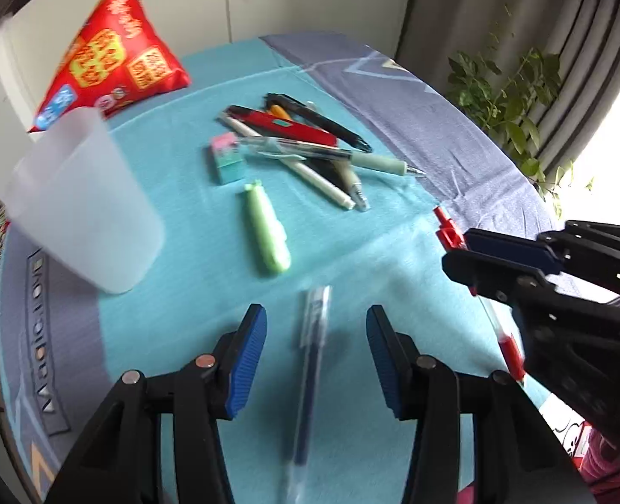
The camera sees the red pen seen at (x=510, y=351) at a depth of 11 cm.
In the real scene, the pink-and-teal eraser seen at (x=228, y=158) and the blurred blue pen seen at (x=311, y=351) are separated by 14 cm, point to point.
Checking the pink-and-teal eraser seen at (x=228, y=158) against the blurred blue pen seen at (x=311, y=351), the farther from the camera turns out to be the pink-and-teal eraser.
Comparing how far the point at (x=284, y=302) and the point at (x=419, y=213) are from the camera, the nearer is the point at (x=284, y=302).
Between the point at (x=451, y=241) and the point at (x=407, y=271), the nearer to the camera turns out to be the point at (x=451, y=241).
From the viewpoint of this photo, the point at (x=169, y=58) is 21 cm away.
